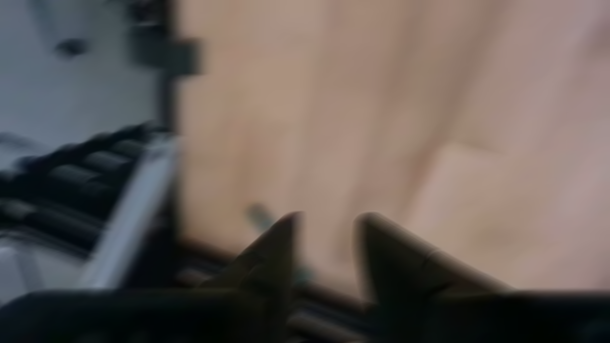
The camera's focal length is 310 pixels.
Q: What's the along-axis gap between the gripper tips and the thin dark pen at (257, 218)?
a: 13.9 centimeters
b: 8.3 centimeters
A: a
